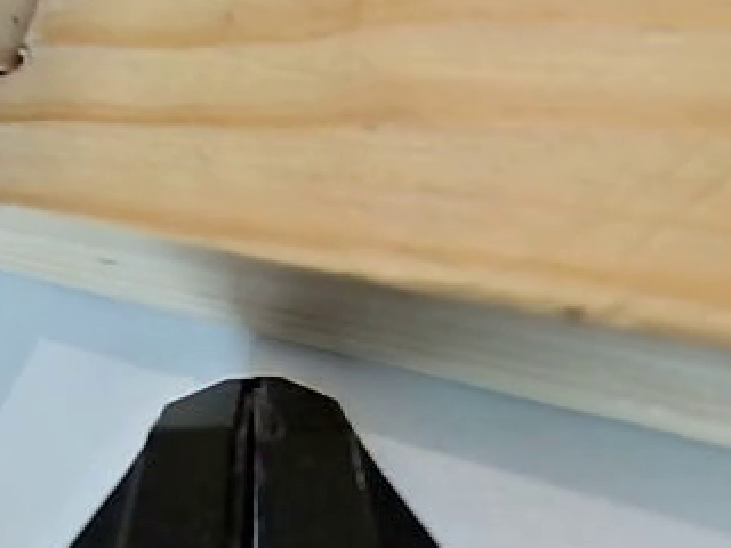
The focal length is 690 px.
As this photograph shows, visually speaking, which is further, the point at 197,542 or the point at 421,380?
the point at 421,380

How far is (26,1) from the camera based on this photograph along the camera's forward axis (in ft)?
0.301

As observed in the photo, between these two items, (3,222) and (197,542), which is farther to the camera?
(3,222)

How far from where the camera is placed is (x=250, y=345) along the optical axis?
0.095m

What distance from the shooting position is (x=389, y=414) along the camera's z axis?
8.9cm

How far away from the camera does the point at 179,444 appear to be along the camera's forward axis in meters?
0.071

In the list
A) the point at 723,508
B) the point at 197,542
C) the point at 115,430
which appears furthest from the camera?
the point at 115,430

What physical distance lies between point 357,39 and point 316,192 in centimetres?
1.6

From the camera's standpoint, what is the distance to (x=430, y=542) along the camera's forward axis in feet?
0.210

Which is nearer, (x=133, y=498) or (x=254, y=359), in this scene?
(x=133, y=498)

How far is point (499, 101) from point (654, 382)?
1.19 inches

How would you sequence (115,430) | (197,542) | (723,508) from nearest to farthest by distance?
(197,542)
(723,508)
(115,430)

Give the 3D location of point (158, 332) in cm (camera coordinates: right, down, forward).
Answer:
(-3.3, 0.9, 10.6)

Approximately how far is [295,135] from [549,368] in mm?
36

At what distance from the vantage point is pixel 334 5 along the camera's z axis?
7.7cm

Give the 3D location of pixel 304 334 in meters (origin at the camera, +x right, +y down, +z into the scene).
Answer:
(-0.008, 0.008, 0.088)

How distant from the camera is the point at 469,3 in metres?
0.072

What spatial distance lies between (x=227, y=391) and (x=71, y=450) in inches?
1.53

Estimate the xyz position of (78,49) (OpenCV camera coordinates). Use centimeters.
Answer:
(-3.7, -2.9, 8.8)

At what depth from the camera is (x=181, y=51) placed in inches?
3.25

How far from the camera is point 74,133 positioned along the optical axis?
0.085 m
